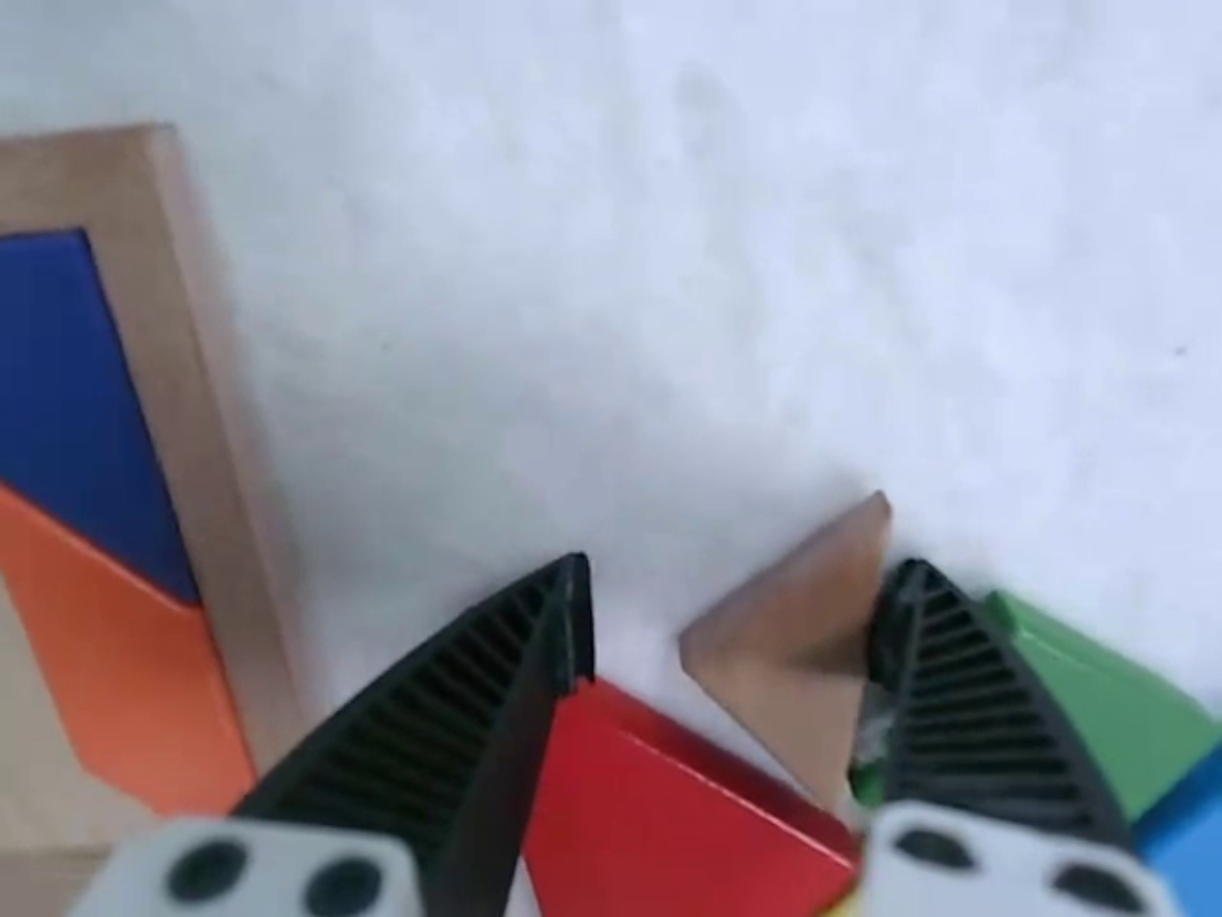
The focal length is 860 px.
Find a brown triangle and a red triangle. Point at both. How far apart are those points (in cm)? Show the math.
Brown triangle: at (774, 654), depth ≈ 11.4 cm
Red triangle: at (652, 822), depth ≈ 13.1 cm
Gap in the image plane ≈ 3.3 cm
Depth gap = 13.1 - 11.4 = 1.7 cm
Straight-line distance = √(gap in the image plane² + depth gap²) = √(3.3² + 1.7²) = 3.7 cm
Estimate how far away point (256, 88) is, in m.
0.10
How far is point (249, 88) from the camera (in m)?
0.10
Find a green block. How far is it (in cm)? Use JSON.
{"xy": [1142, 730], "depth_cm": 11.4}
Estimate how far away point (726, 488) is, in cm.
11.4
